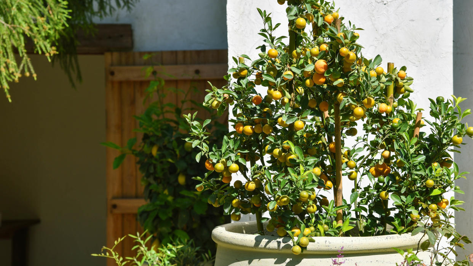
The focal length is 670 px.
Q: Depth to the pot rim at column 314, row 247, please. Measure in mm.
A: 1983 mm, roughly.
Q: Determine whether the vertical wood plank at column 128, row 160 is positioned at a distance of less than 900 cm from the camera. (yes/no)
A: Yes.
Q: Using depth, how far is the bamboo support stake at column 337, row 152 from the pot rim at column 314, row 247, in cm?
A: I'd say 31.9 cm.
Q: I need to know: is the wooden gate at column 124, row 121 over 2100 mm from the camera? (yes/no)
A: Yes.
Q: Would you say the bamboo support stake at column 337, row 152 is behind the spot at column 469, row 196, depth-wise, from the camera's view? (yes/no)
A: No.
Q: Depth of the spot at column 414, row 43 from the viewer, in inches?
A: 100.8 in or so.
